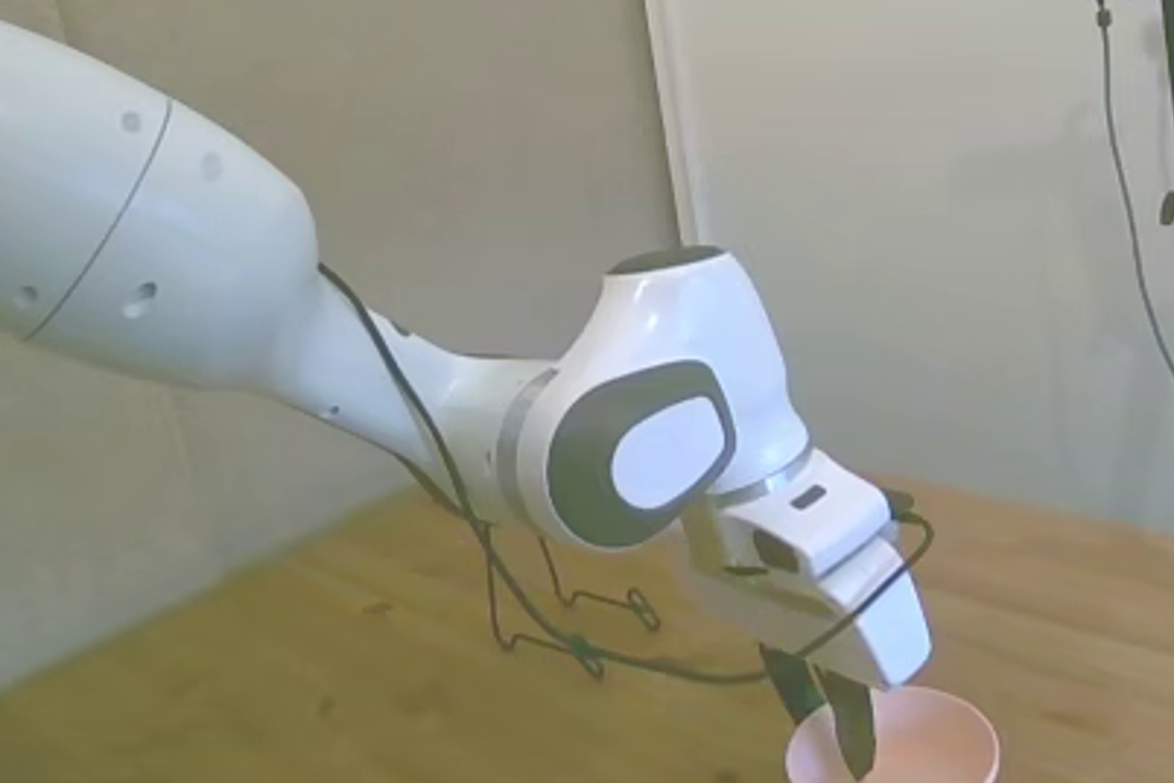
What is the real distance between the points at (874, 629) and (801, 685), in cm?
14.4
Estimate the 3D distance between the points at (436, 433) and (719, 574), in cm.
20.4
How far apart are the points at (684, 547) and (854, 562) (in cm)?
15.6
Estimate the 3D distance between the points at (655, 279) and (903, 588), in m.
0.213
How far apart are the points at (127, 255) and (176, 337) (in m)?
0.037
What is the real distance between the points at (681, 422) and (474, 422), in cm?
11.8
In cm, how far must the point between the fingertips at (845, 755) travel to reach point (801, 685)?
5.2
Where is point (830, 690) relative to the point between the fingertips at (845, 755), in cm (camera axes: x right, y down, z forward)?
-1.2, -5.6, -4.4
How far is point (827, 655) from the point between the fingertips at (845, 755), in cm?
11.5
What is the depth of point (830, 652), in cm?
64.6
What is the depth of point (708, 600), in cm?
73.8
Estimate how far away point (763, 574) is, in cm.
65.4
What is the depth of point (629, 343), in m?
0.583
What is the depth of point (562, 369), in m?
0.584
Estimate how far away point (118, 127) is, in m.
0.415
